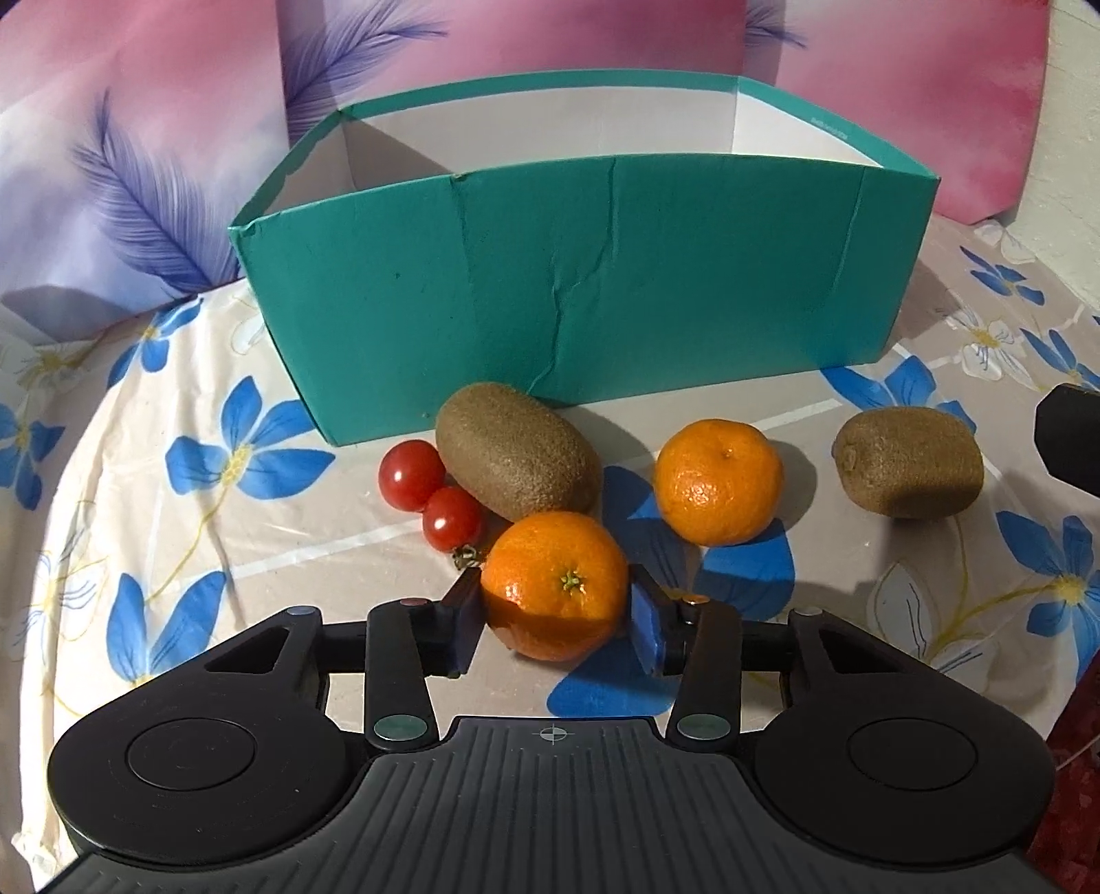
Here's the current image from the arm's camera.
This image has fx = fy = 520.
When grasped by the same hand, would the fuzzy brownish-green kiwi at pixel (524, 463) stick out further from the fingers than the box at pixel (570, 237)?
no

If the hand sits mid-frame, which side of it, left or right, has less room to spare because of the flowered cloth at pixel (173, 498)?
left

